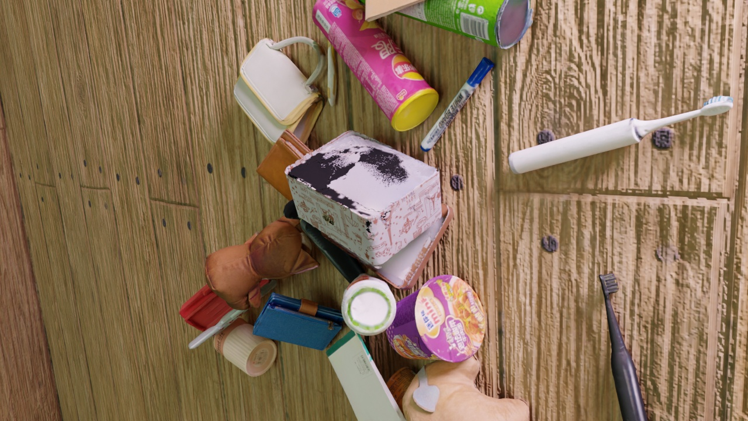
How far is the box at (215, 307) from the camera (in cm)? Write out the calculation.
Edges: (188, 348), (274, 280)
Actual size ≈ 20.8 cm
Size in the image = √((274 − 188)² + (348 − 280)²) = 110 px
Focal length ≈ 540 px
Distance = focal length × actual size / size in the image = 540 × 20.8 / 110 = 102.1 cm
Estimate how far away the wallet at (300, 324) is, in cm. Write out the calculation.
Edges: (260, 312), (338, 332)
Actual size ≈ 13.8 cm
Size in the image = √((338 − 260)² + (332 − 312)²) = 81 px
Distance = focal length × actual size / size in the image = 540 × 13.8 / 81 = 92.0 cm
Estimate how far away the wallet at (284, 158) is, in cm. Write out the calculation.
Edges: (303, 142), (272, 186)
Actual size ≈ 8.6 cm
Size in the image = √((303 − 272)² + (186 − 142)²) = 54 px
Distance = focal length × actual size / size in the image = 540 × 8.6 / 54 = 86.0 cm
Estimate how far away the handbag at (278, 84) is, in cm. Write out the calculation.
Edges: (272, 40), (272, 143)
Actual size ≈ 16.8 cm
Size in the image = 143 − 40 = 103 px
Distance = focal length × actual size / size in the image = 540 × 16.8 / 103 = 88.1 cm
